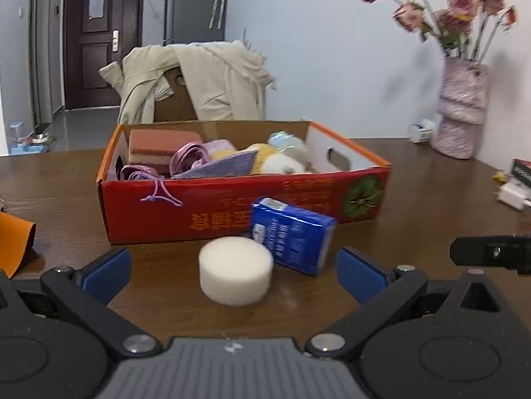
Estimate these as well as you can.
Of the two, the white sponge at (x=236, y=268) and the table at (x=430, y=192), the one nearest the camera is the white sponge.
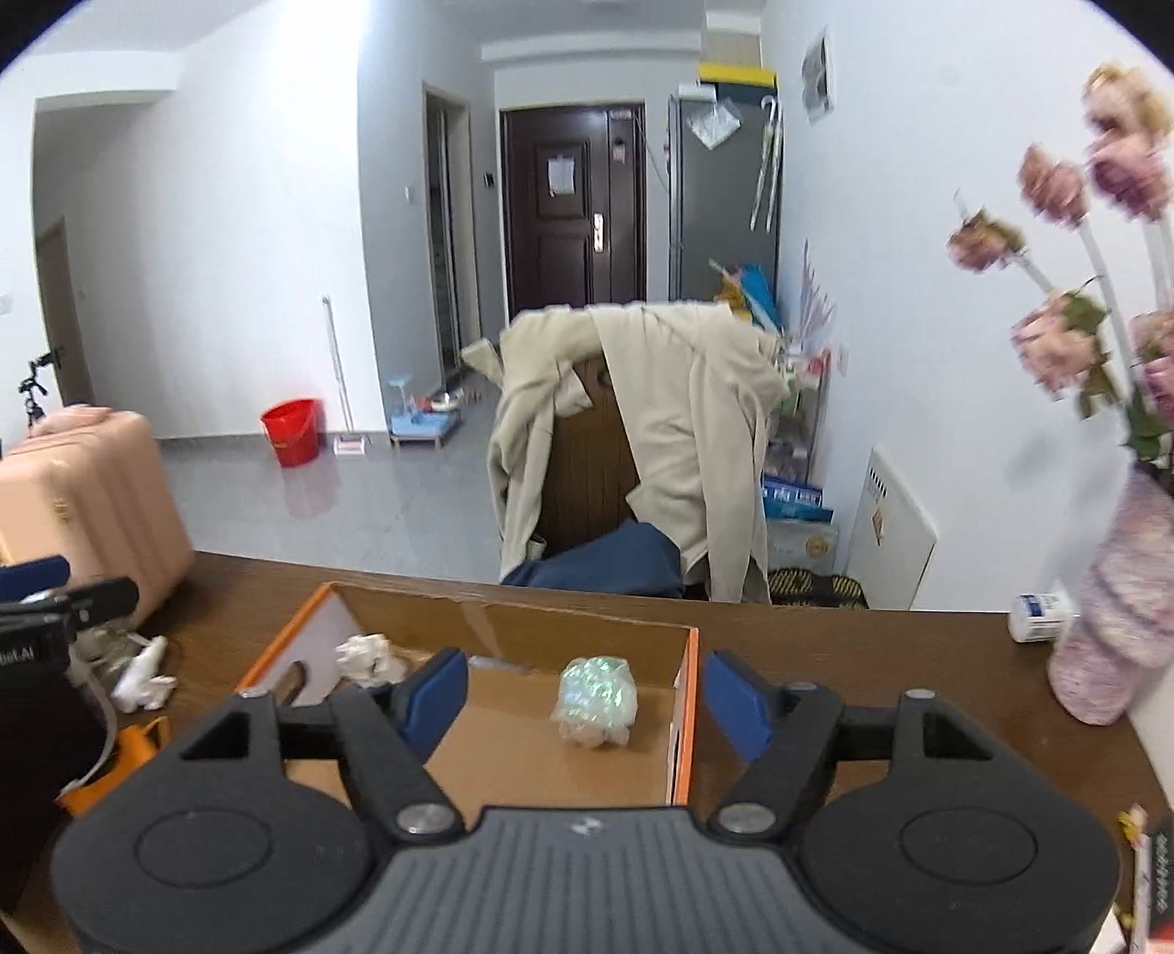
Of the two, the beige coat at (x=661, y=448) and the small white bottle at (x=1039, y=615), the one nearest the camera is the small white bottle.
